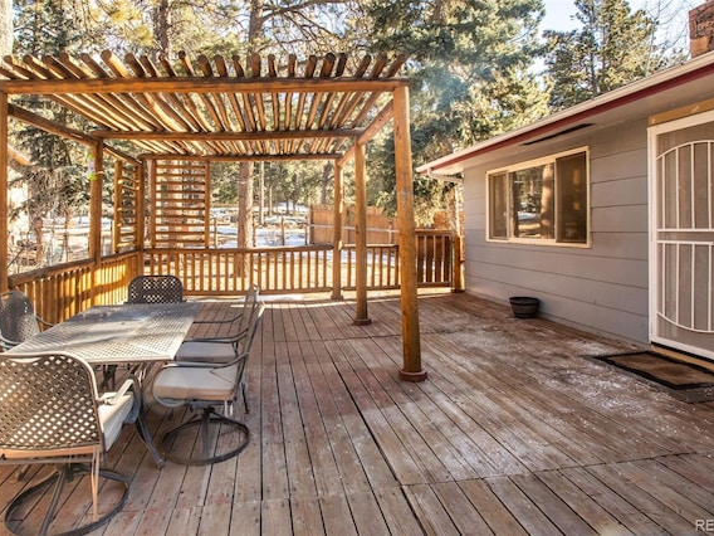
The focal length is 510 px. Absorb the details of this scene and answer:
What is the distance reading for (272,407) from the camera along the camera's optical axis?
330 cm

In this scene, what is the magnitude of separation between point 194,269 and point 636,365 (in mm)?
6403

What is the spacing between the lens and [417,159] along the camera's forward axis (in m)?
11.6

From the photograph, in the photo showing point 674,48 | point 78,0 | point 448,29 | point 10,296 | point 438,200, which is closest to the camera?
point 10,296

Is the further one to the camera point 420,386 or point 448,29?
point 448,29

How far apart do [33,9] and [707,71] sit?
34.7 feet

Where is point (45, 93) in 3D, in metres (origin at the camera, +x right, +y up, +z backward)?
(-2.17, 1.22, -3.67)

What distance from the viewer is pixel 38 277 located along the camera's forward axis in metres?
4.38

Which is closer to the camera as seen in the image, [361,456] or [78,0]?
[361,456]

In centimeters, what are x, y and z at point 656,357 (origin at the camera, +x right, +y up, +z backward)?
(256, -77, -430)

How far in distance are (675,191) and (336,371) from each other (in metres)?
3.19

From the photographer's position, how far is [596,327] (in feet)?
17.4

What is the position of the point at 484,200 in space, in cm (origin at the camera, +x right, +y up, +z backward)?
(193, 101, -769)

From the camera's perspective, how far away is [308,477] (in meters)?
2.35

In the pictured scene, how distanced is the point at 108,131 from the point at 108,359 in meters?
4.14

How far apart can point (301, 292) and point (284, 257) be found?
628 millimetres

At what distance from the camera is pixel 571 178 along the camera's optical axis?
5.70m

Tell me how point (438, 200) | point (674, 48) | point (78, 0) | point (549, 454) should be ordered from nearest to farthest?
point (549, 454) < point (78, 0) < point (438, 200) < point (674, 48)

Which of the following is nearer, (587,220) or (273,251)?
(587,220)

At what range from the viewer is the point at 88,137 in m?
5.50

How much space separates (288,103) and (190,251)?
168 inches

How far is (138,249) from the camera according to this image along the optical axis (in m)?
7.69

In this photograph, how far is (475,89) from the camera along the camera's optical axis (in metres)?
10.6
